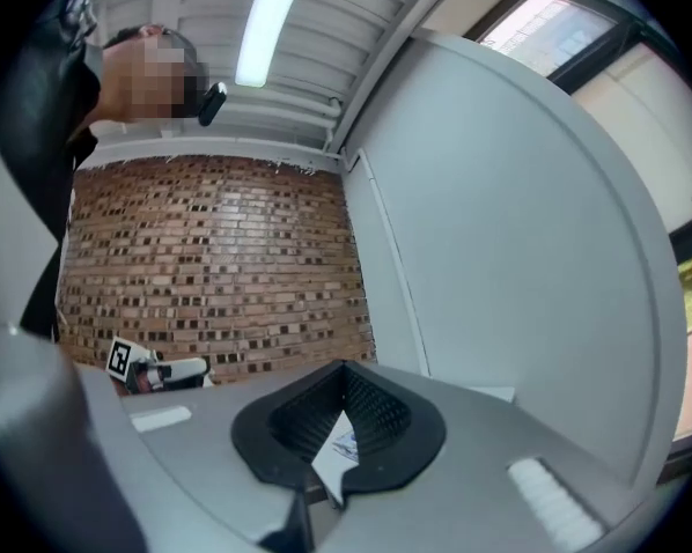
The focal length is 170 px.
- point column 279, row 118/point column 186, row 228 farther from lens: Point column 279, row 118.
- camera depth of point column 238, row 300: 86.6 centimetres.
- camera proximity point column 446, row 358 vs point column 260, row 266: Point column 446, row 358.
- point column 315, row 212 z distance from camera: 127.5 centimetres.
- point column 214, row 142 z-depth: 97.6 centimetres.
